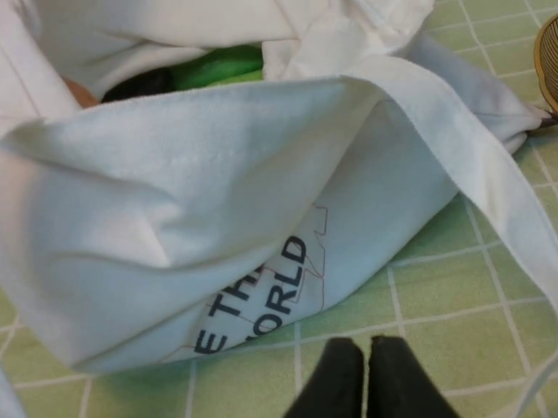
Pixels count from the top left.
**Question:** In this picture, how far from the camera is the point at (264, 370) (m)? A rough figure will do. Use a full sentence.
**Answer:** The point at (264, 370) lies at roughly 0.29 meters from the camera.

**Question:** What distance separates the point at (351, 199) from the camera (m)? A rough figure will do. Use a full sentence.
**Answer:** Along the camera's viewing axis, the point at (351, 199) is 0.29 meters out.

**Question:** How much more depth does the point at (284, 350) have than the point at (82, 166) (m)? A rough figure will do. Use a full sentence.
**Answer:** The difference in camera distance, the point at (284, 350) minus the point at (82, 166), is 0.08 meters.

